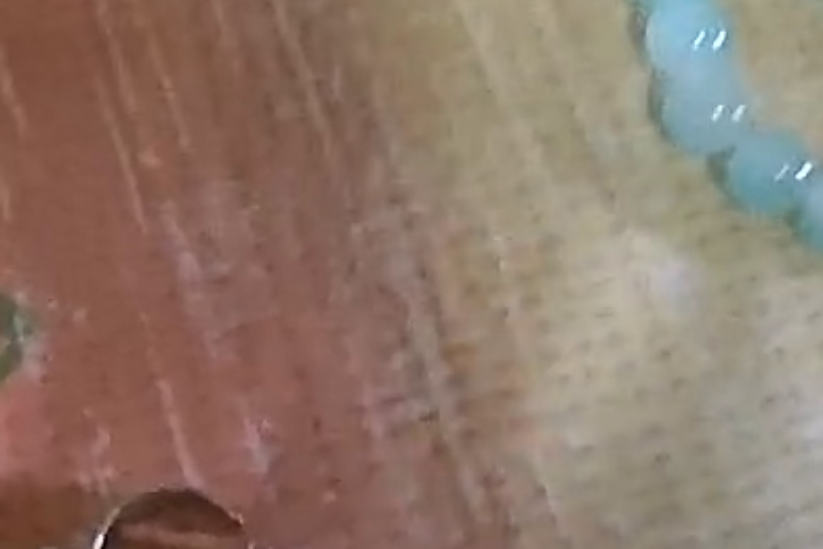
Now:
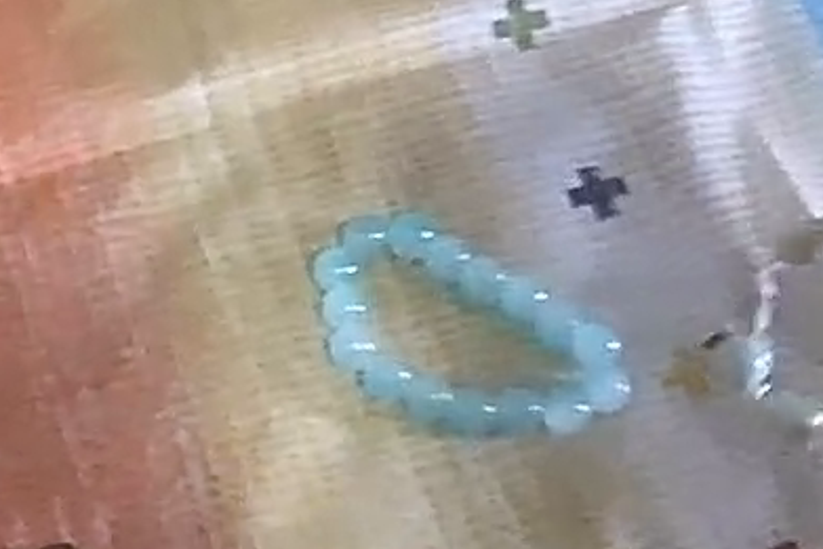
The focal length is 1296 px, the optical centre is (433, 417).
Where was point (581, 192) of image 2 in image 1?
out of view
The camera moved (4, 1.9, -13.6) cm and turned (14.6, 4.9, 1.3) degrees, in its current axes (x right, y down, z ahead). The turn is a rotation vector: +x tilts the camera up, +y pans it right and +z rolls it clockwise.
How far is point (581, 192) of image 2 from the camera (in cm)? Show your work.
Same point in image 1: out of view, so can't triangulate
Estimated depth ≈ 33.5 cm
